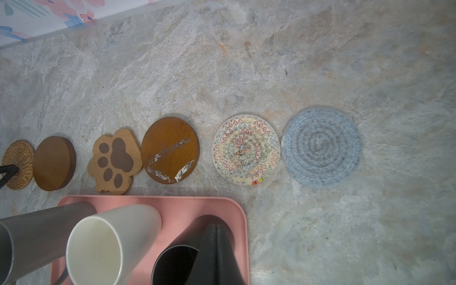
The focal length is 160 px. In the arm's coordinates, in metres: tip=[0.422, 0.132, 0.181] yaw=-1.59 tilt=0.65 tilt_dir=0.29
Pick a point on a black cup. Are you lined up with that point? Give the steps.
Black cup: pixel (172, 264)
Spot straight below the gripper: (242, 193)
Gap right in the image: about -0.085 m
Gap up in the image: about -0.080 m
Image right, in the arm's axes = (cos(yaw), sin(yaw)) = (cos(-1.59), sin(-1.59)) = (-0.019, -1.000)
Image up, in the arm's axes = (-sin(yaw), cos(yaw)) = (1.000, -0.019)
Move = gap right * image right + gap up * image up = -0.085 * (-0.019, -1.000) + (-0.080) * (1.000, -0.019) = (-0.078, 0.087) m
New position = tip + move = (0.422, 0.132) + (-0.078, 0.087) = (0.344, 0.219) m
Length of the move = sqrt((-0.078)^2 + 0.087^2) = 0.117 m
Lined up (within 0.02 m)? 0.117 >= 0.02, so no
